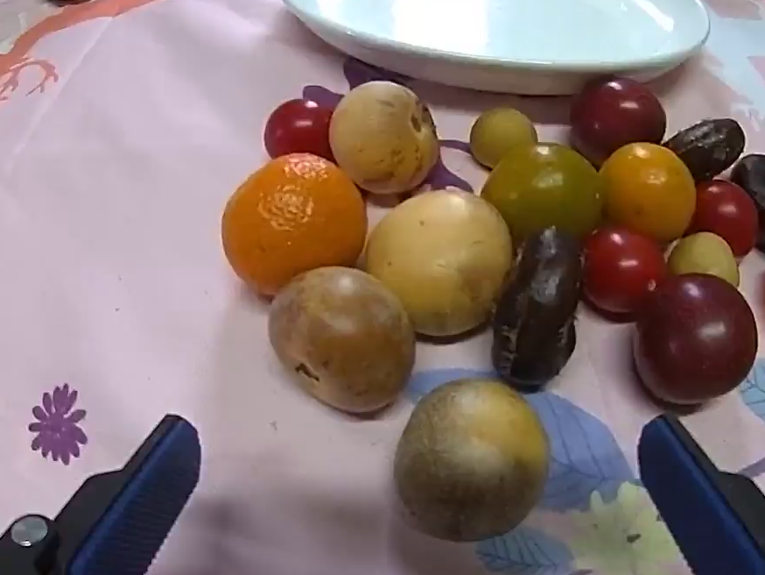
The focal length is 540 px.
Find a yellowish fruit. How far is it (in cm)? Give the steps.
Location: (385, 148)
Edge pixels: (344, 97), (424, 178)
Apparent size = sqrt((424 - 344)^2 + (178 - 97)^2) = 114 px
True size ≈ 4.1 cm
Distance = focal length * true size / apparent size = 540 * 4.1 / 114 = 19.4 cm
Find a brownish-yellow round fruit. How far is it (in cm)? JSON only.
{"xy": [473, 449], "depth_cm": 11.7}
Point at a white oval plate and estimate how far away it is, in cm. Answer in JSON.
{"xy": [478, 2], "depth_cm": 30.5}
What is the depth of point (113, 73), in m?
0.26
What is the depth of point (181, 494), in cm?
10.0
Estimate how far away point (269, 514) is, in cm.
12.9
